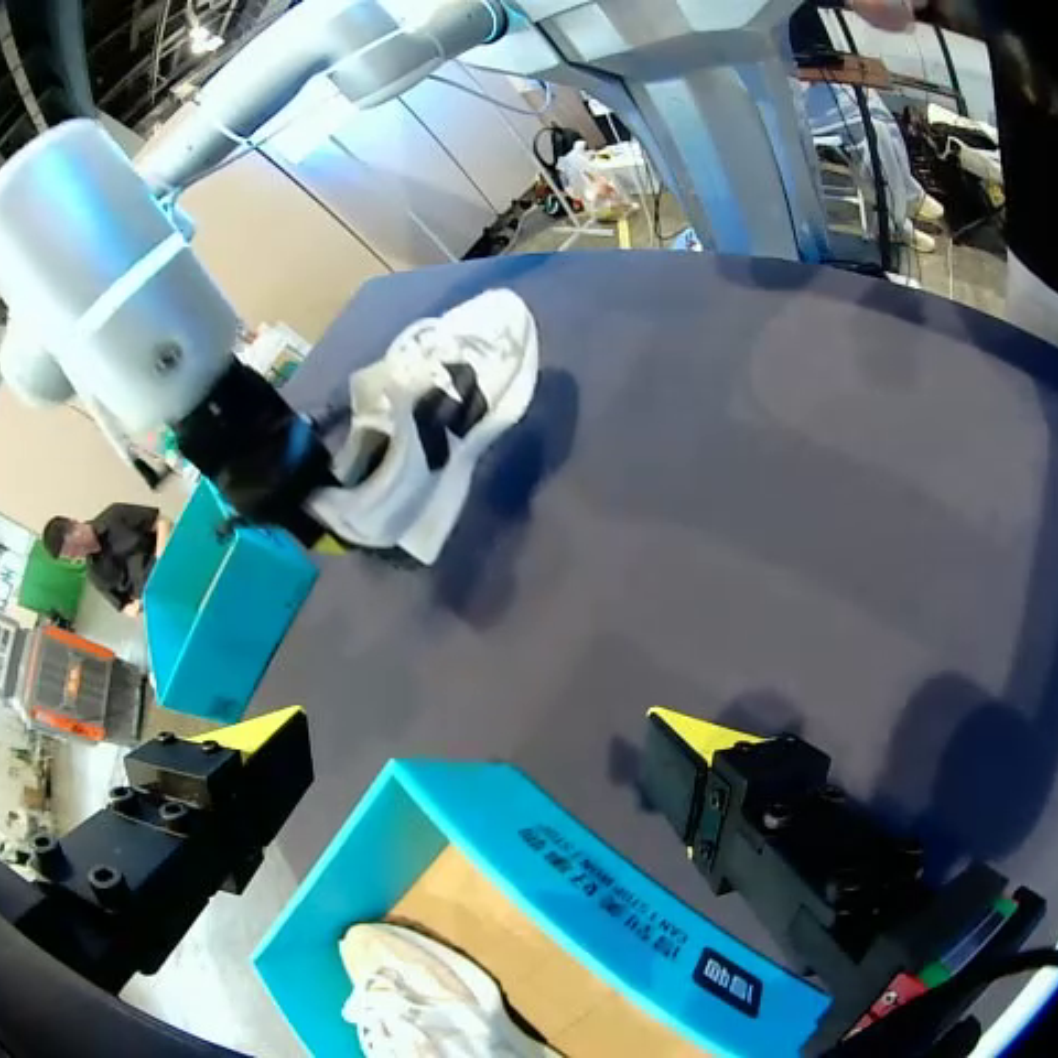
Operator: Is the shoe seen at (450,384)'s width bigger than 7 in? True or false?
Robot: false
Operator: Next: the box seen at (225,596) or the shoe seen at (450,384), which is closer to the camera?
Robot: The shoe is closest.
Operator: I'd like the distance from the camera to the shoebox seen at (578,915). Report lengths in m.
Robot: That's 0.187 m.
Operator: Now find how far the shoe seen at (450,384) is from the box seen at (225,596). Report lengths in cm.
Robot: 42.5 cm or so.
